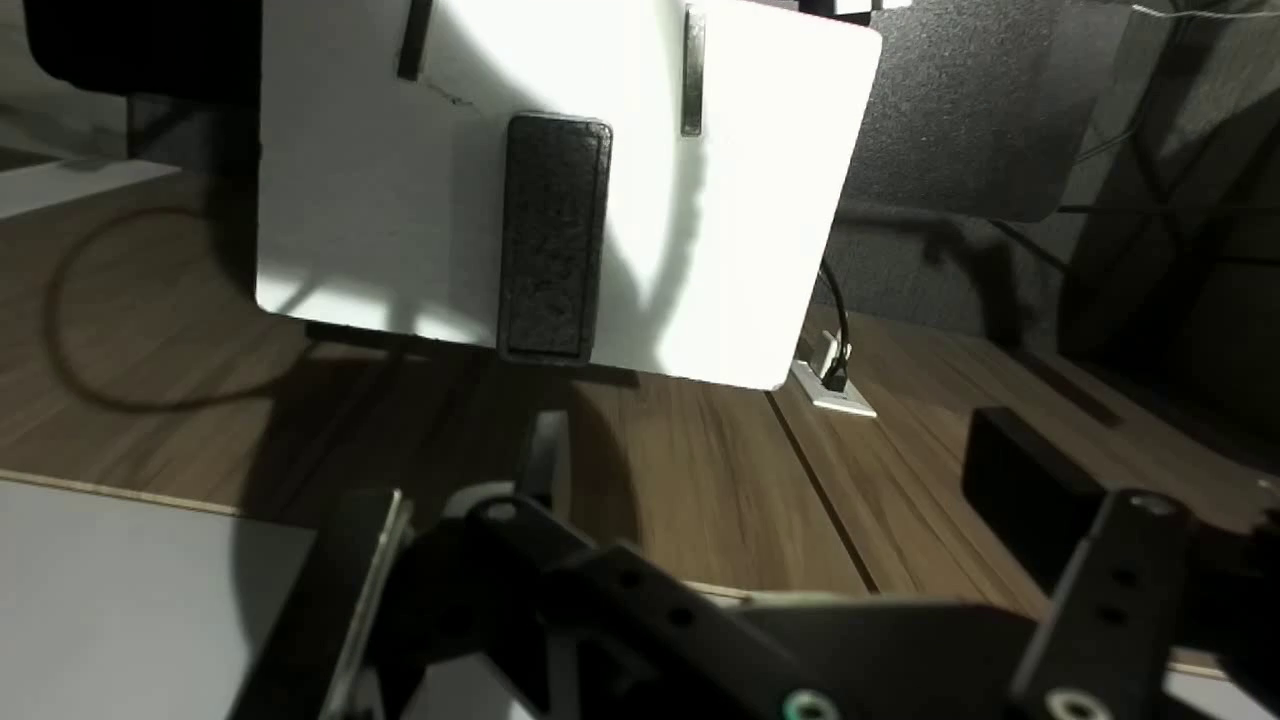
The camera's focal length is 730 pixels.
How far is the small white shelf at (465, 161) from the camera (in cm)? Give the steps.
Actual size ≈ 30.1 cm
Edges: (260, 138), (838, 205)
Size in pixels = √((838 − 260)² + (205 − 138)²) = 582 px
Distance = focal length × actual size ÷ size in pixels = 730 × 30.1 ÷ 582 = 37.8 cm
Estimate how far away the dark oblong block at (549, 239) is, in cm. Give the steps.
Actual size ≈ 12.7 cm
Edges: (539, 363), (561, 116)
Size in pixels = √((561 − 539)² + (363 − 116)²) = 248 px
Distance = focal length × actual size ÷ size in pixels = 730 × 12.7 ÷ 248 = 37.4 cm
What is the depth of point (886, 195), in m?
0.443
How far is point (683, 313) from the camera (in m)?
0.405
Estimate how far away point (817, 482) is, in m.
0.690
